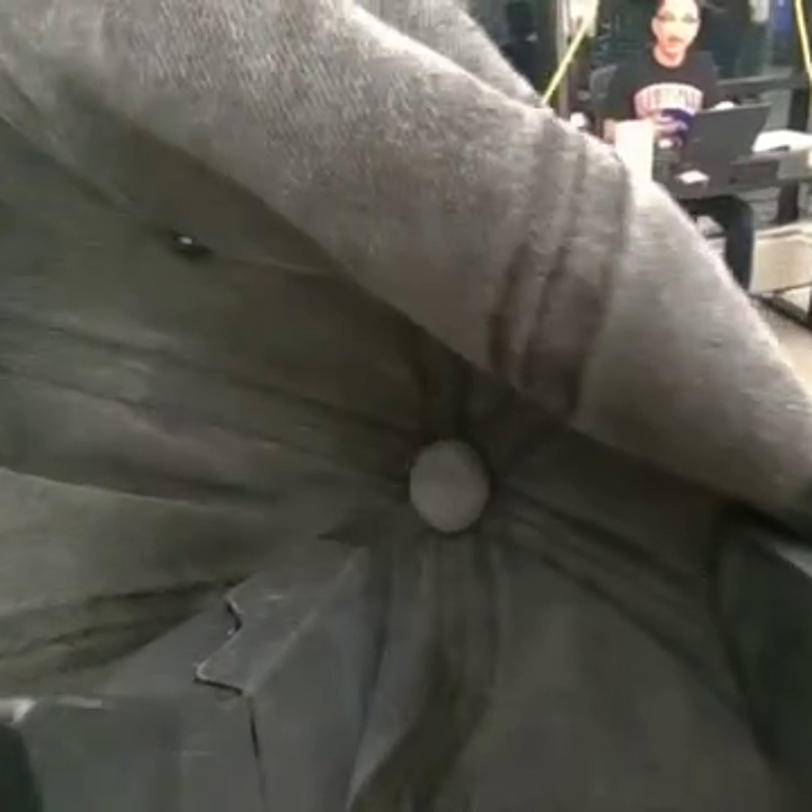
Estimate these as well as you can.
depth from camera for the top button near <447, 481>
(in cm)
10.6 centimetres.
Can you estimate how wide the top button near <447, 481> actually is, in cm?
1.2 centimetres.
